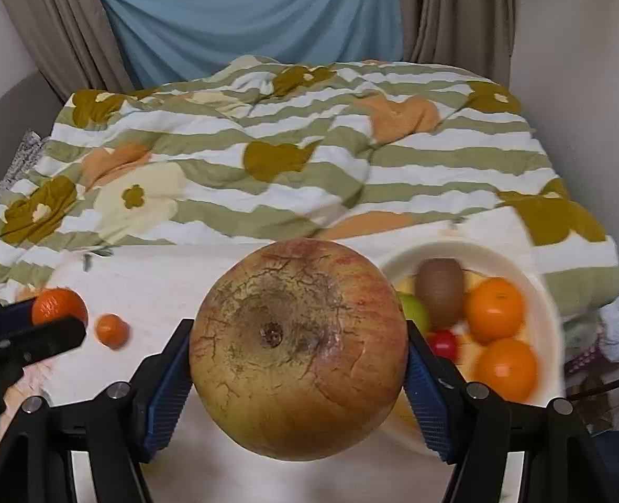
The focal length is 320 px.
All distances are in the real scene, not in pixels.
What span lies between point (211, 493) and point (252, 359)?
0.231m

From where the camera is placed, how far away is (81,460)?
0.734ft

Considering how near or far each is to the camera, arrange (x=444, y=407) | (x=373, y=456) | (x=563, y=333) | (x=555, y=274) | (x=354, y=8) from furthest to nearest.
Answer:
(x=354, y=8) > (x=563, y=333) > (x=555, y=274) > (x=373, y=456) > (x=444, y=407)

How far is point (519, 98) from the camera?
92.9 cm

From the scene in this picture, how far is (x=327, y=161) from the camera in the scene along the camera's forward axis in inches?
24.85

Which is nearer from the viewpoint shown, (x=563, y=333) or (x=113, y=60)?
(x=563, y=333)

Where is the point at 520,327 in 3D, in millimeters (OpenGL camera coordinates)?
(179, -65, -225)

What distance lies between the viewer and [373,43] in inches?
47.18

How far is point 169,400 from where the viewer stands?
0.078m

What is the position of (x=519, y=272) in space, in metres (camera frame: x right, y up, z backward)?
(0.201, -0.021, -0.259)

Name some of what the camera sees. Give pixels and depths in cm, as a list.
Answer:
- big russet apple (299, 349): 7.7 cm
- bowl (544, 305): 23.5 cm

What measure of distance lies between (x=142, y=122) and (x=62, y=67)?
2.898 ft

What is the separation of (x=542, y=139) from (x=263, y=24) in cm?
120.8

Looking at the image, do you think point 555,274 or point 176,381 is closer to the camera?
point 176,381

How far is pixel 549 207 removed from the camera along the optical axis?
1.446 feet

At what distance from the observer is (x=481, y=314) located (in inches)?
9.28

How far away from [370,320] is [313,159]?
1.976 feet

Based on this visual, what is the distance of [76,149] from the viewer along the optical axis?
34.40 inches
